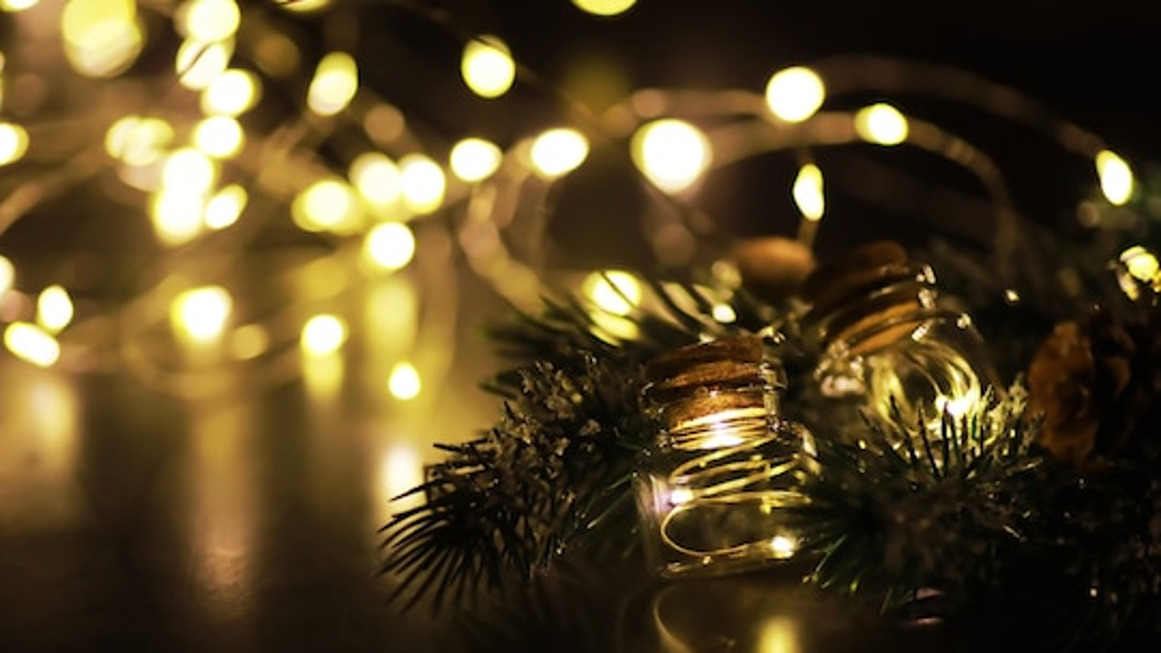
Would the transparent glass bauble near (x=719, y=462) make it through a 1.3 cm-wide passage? no
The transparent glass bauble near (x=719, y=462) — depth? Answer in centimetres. Looks like 37.5 cm.
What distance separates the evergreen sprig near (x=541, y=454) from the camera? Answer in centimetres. Somewhere near 37.6 cm.
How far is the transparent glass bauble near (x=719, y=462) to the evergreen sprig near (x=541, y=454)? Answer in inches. ~1.1 in
